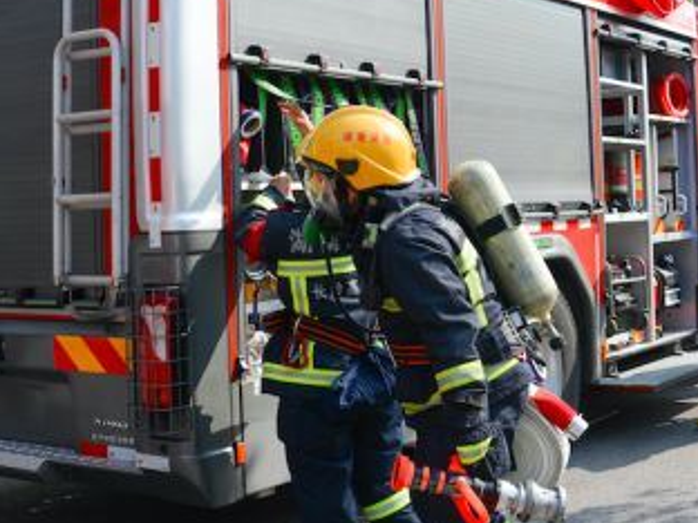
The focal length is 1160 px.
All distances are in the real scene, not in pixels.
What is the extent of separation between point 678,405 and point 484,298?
15.2 ft

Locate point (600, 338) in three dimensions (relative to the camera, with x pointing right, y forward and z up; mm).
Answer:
(1413, 6421, -436)

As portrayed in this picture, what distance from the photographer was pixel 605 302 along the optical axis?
6538 millimetres

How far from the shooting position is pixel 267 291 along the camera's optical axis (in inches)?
172

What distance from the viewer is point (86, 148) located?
14.8ft

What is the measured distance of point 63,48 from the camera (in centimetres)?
440

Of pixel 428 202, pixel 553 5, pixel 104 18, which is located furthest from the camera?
pixel 553 5

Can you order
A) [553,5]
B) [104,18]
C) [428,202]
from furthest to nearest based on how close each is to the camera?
[553,5] → [104,18] → [428,202]

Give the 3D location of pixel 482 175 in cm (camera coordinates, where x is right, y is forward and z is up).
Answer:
(43, 370, 28)

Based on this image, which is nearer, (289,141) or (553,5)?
(289,141)

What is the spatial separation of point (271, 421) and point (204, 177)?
94 centimetres

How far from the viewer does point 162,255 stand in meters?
4.07

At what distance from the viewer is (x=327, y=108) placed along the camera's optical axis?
4.65 meters

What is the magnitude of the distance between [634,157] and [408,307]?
4.08m

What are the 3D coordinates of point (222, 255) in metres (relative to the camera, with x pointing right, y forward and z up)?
(-0.44, 4.16, 0.02)

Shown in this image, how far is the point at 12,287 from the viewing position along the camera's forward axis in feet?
15.9

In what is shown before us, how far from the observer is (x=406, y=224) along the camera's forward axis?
11.3 ft

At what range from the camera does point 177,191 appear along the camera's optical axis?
4.06 metres

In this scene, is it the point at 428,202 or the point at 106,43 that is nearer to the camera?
the point at 428,202

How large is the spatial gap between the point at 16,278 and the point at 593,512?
273cm

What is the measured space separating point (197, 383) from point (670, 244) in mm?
4466

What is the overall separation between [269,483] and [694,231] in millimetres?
4439

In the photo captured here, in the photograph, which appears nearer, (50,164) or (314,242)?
(314,242)
